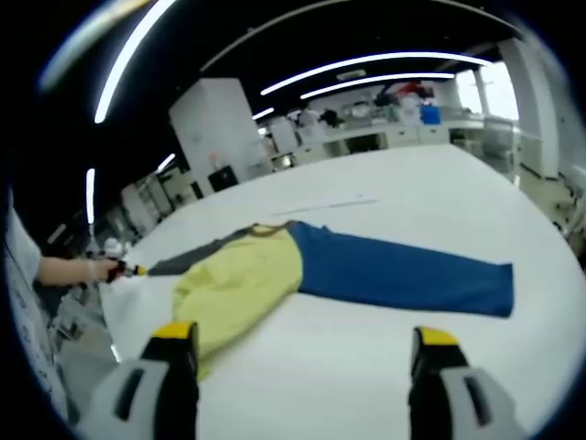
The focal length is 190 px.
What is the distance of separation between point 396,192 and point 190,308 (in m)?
0.51

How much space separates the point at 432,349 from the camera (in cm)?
6.3

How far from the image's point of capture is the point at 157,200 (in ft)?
15.74

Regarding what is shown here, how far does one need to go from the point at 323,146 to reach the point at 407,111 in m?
1.16

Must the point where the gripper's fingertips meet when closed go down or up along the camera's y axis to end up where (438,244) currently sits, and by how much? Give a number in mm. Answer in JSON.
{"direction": "up", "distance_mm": 43}

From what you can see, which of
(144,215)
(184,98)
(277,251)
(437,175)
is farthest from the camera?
(144,215)

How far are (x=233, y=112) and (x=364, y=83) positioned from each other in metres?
4.66

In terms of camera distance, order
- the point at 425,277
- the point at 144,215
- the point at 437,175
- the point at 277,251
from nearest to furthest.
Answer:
1. the point at 425,277
2. the point at 277,251
3. the point at 437,175
4. the point at 144,215

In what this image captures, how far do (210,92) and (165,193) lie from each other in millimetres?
4286

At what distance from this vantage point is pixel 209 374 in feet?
0.60

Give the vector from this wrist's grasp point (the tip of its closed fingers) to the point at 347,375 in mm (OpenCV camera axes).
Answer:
(34, 82, 22)

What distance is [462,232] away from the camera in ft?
0.79

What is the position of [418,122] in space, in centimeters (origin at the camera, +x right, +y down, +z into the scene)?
(139.0, -135.1, 167.0)

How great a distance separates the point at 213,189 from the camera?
2.65 m

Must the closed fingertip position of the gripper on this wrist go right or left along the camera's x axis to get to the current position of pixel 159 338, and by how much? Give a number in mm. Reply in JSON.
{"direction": "left", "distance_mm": 85}

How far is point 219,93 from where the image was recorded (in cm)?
224.8

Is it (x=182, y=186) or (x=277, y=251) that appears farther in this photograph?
(x=182, y=186)

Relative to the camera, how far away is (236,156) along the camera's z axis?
266.6cm

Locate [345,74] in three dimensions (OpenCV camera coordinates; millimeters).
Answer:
(1313, -4822, 4117)

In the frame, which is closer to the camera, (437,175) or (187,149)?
(437,175)

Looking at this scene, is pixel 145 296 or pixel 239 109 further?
pixel 239 109

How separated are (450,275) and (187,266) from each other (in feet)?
1.93

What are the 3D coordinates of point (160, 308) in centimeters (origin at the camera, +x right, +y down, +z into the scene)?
(-33.1, 17.0, 33.9)

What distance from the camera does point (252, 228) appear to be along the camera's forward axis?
500 mm

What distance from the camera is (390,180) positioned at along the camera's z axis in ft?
1.68

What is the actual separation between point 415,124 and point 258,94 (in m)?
4.12

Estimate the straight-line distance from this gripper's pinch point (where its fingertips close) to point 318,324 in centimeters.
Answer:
10.2
